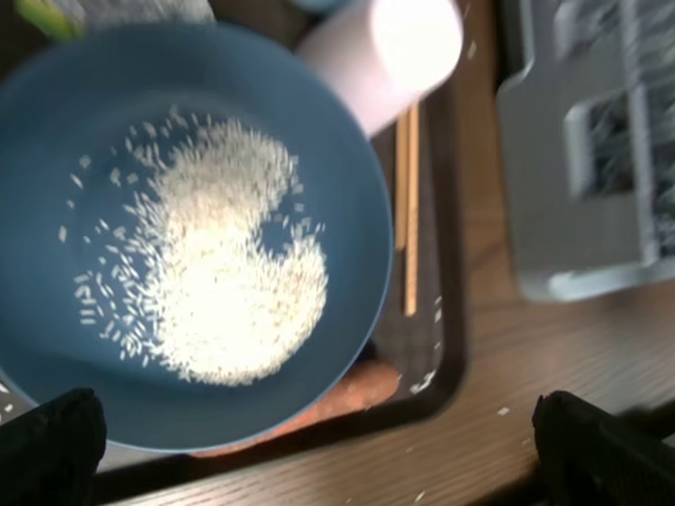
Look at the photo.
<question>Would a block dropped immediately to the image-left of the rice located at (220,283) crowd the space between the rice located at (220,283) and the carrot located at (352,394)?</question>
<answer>No.</answer>
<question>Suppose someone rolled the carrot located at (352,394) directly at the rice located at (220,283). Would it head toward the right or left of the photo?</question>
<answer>Left.</answer>
